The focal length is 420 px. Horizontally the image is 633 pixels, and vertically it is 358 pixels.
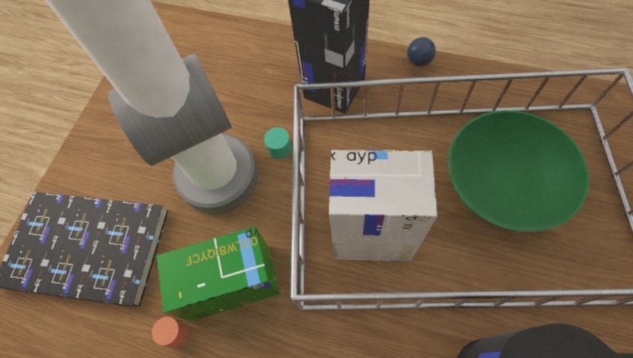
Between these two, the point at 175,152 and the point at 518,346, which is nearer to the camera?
the point at 518,346

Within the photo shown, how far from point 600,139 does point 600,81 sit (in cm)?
10.5

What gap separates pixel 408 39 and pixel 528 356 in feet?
4.422

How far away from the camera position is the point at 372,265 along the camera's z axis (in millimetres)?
524

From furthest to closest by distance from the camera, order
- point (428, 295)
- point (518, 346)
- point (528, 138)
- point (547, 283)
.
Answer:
point (528, 138), point (547, 283), point (428, 295), point (518, 346)

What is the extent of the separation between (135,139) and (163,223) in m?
0.204

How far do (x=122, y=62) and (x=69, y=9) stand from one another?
53 mm

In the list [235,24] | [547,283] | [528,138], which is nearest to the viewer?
[547,283]

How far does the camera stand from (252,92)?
64.8 centimetres

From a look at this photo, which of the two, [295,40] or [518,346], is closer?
[518,346]

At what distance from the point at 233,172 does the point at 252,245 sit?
0.127 meters

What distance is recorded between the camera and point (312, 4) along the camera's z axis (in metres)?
0.454

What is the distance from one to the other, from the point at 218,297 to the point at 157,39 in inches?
10.36

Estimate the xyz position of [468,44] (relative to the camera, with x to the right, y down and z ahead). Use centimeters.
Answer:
(53.0, -47.0, 144.9)

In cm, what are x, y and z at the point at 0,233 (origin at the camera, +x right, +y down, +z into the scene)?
(-96.9, 16.6, 127.4)

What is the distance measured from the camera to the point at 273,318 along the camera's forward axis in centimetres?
50.6

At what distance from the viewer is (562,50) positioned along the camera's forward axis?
4.629 feet

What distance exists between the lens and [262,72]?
0.662 meters

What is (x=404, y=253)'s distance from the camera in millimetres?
489

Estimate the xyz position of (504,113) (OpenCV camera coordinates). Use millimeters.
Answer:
(244, -85, 541)

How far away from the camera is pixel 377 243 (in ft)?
1.488

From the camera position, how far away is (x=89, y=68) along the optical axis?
1522 mm
